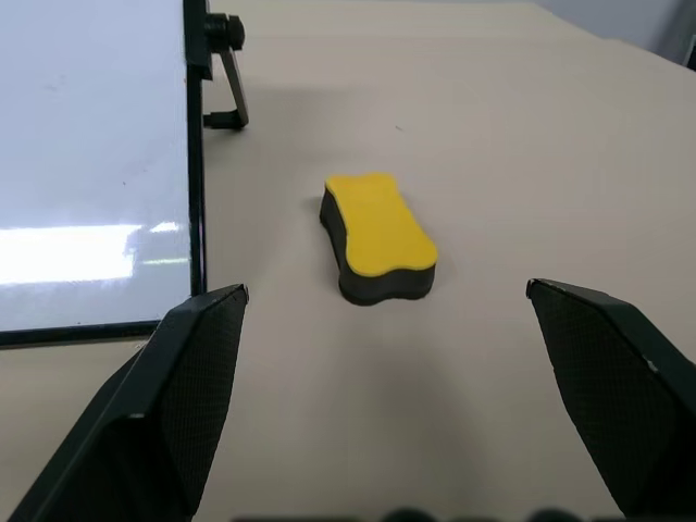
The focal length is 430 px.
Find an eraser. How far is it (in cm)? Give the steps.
Location: (376, 236)
Edge pixels: (332, 250), (419, 224)
Apparent size = √((419 - 332)² + (250 - 224)²) = 91 px
Actual size ≈ 3.8 cm
Depth = focal length · actual size / apparent size = 430 · 3.8 / 91 = 18.0 cm
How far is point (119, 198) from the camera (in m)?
0.165
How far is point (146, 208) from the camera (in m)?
0.165
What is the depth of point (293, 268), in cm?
18.9
